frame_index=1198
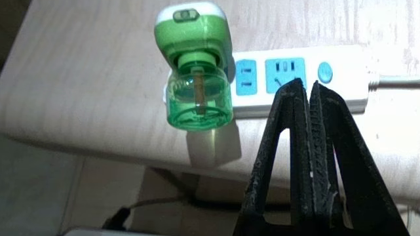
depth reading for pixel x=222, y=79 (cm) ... 30
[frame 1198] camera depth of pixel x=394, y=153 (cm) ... 34
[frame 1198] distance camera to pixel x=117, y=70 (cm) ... 41
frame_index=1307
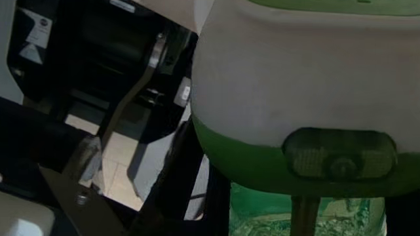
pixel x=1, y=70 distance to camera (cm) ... 85
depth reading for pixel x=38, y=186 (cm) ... 36
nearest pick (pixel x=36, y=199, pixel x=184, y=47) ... pixel x=36, y=199
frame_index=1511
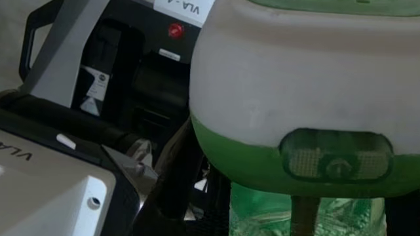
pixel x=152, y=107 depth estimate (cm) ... 92
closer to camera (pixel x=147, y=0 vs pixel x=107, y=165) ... pixel x=107, y=165
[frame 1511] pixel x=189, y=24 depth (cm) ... 80
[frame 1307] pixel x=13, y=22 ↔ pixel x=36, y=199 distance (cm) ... 56
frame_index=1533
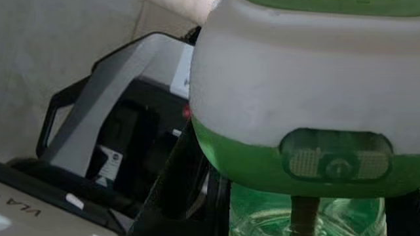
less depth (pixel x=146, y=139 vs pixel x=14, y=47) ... pixel x=146, y=139
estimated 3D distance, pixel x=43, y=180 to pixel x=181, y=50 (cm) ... 42
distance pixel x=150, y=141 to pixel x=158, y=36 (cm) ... 23
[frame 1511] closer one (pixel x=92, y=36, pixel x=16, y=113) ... pixel x=16, y=113
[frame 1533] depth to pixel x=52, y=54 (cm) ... 122
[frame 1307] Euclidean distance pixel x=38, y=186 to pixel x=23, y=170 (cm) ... 2
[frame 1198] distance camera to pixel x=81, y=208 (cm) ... 119
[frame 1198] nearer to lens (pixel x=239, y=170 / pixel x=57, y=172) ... pixel x=239, y=170
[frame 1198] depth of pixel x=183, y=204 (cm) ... 109
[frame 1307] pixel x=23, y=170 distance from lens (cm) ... 37
